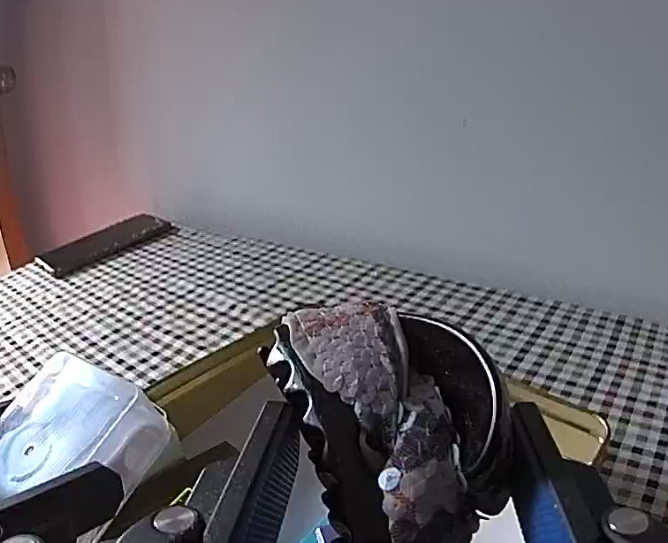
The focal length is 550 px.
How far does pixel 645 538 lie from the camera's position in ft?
0.211

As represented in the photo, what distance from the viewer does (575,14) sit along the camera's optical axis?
337 millimetres

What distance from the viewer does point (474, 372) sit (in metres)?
0.106

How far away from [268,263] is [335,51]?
20.9 centimetres

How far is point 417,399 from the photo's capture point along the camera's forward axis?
4.15 inches

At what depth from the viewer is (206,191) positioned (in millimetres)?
630

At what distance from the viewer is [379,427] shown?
0.341 ft

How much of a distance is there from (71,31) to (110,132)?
0.584 feet

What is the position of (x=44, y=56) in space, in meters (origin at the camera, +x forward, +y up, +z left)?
(0.746, 0.344, 0.481)

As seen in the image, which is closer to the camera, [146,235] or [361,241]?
[361,241]

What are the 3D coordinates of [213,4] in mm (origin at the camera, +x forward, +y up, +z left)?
(526, 284, 136)

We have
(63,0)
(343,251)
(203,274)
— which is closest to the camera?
(203,274)

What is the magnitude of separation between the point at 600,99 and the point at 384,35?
0.189 metres

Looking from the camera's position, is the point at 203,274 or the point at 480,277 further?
the point at 203,274

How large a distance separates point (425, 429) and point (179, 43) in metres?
0.592

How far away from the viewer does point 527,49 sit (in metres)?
0.370

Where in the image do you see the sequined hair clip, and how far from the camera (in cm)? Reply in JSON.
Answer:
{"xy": [383, 418], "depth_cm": 10.5}

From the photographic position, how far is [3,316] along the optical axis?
449mm
